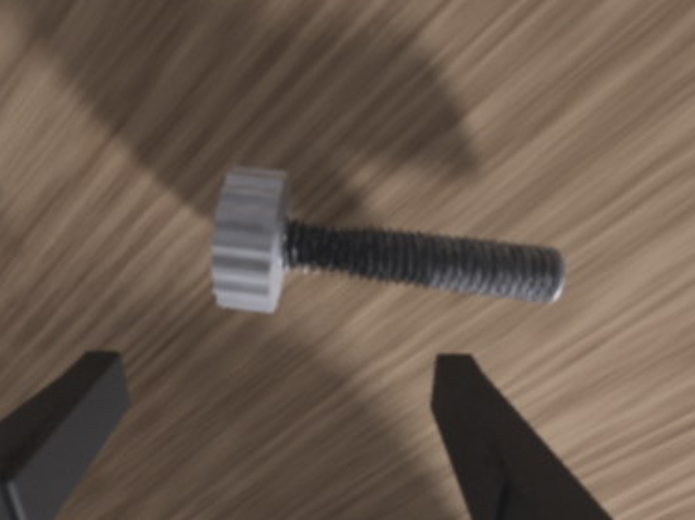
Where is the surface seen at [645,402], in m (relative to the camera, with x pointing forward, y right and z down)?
(0.120, 0.078, 0.039)

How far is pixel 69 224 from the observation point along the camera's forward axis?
0.10m

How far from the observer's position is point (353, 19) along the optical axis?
9.0cm

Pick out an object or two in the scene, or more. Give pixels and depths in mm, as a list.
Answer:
- bolt (358, 250): 87 mm

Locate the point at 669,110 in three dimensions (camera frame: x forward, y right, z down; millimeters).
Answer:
(96, 65, -30)

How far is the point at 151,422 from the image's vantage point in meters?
0.12

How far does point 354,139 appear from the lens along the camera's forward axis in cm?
9.7

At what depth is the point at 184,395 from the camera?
4.64 inches

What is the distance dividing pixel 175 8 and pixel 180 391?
9.3cm

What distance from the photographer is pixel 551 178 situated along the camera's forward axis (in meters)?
0.10

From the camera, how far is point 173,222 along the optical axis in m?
0.10

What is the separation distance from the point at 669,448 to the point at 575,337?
0.05 m

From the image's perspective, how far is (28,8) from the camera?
8.8 cm
